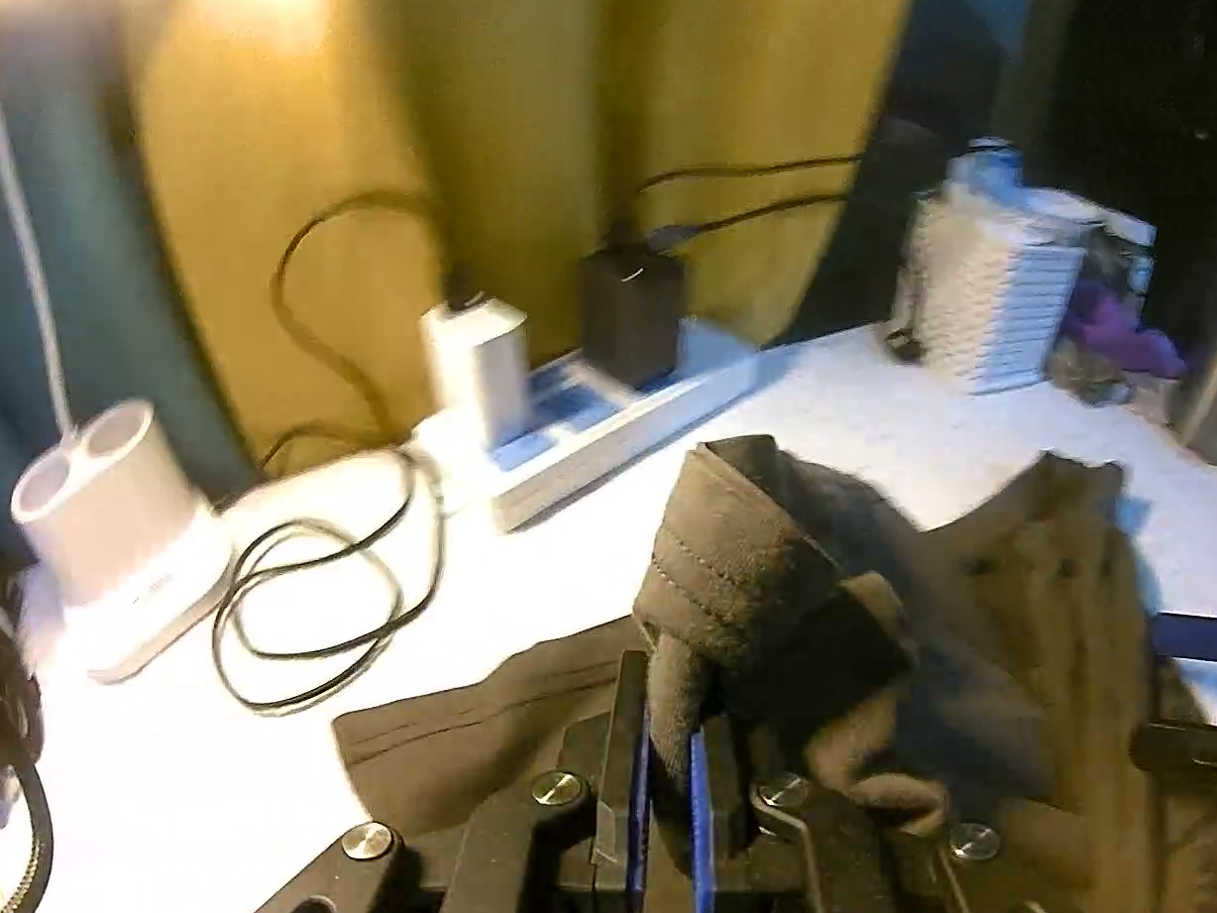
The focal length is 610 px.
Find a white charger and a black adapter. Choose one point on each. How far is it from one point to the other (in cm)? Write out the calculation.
White charger: pixel (475, 366), depth ≈ 24.2 cm
Black adapter: pixel (630, 325), depth ≈ 27.9 cm
Gap across the image ≈ 6.9 cm
Depth gap = 27.9 - 24.2 = 3.7 cm
Straight-line distance = sqrt(gap across the image^2 + depth gap^2) = sqrt(6.9^2 + 3.7^2) = 7.8 cm
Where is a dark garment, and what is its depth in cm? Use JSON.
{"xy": [754, 575], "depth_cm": 9.5}
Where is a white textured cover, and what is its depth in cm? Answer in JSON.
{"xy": [883, 396], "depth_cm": 37.0}
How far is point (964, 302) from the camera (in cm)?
34.9
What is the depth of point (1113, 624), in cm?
21.8
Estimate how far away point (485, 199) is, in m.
0.24
